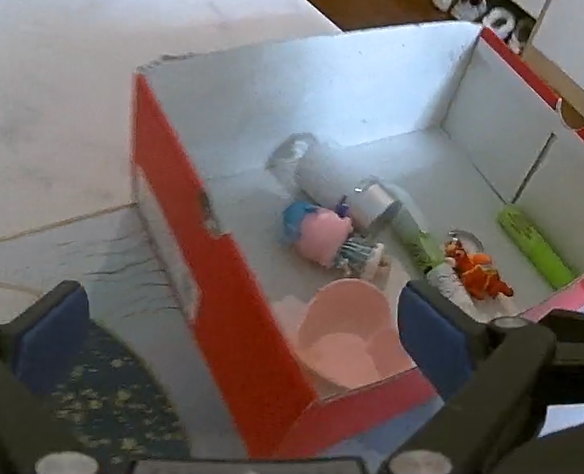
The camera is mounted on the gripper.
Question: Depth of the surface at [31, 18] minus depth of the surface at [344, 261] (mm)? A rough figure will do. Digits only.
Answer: 112

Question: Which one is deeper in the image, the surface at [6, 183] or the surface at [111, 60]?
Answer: surface at [111, 60]

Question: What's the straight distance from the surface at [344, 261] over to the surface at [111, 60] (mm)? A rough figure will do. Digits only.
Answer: 266

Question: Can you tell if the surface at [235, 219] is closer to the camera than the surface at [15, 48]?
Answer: Yes.

